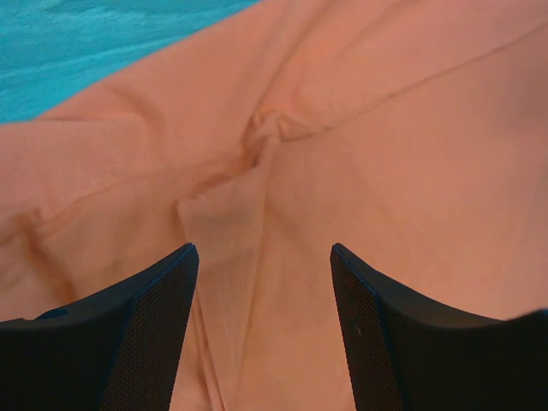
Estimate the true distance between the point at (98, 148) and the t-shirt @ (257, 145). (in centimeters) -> About 9.4 centimetres.
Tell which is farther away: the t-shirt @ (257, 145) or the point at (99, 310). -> The t-shirt @ (257, 145).
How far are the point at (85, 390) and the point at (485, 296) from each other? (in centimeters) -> About 30.2 centimetres.
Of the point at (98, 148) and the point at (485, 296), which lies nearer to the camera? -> The point at (98, 148).
